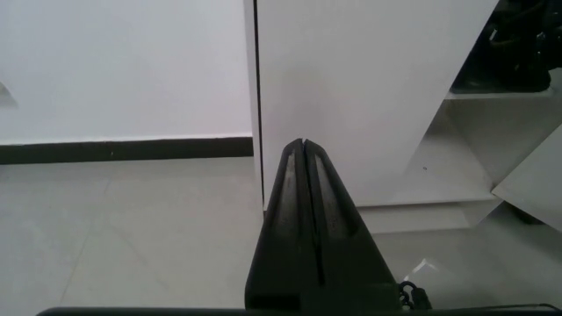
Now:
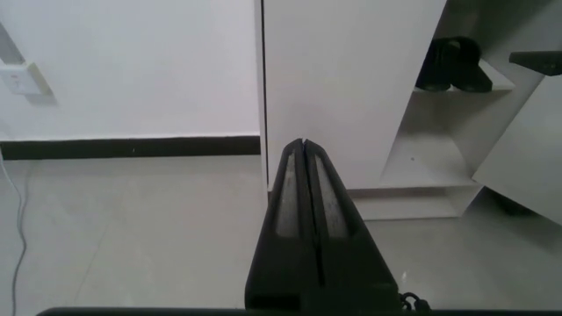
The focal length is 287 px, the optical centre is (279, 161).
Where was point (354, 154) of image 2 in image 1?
[363, 171]
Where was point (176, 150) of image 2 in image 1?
[159, 153]
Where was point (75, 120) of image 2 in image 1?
[40, 122]
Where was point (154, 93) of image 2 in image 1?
[129, 91]
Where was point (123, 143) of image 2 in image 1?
[99, 146]
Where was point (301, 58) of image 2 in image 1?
[304, 66]
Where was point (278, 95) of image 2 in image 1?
[275, 109]
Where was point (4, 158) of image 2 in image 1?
out of view
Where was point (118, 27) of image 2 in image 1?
[78, 14]
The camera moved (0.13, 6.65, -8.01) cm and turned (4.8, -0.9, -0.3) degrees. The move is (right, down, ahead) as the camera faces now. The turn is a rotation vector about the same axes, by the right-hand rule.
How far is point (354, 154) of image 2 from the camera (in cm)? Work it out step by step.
Same point in image 1: (363, 171)
Lens distortion: small
With the camera's turn undone = (363, 171) rotated by (-4.8, 0.9, 0.3) degrees = (368, 196)
Disparity in y = 196 - 154 = 42 px
Pixels from centre = 196 - 161 = 35 px
Depth = (focal length * move down - pixels from centre * move ahead) / disparity = (287 * 6.65 - 35 * (-8.01)) / 42 = (1908.55 - (-280.35)) / 42 = 2188.9 / 42 = 52.1 cm
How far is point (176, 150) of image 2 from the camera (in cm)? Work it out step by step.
Same point in image 1: (159, 153)
Lens distortion: small
With the camera's turn undone = (159, 153) rotated by (-4.8, 0.9, 0.3) degrees = (164, 176)
Disparity in y = 176 - 150 = 26 px
Pixels from centre = 176 - 161 = 15 px
Depth = (focal length * move down - pixels from centre * move ahead) / disparity = (287 * 6.65 - 15 * (-8.01)) / 26 = (1908.55 - (-120.15)) / 26 = 2028.7 / 26 = 78.0 cm
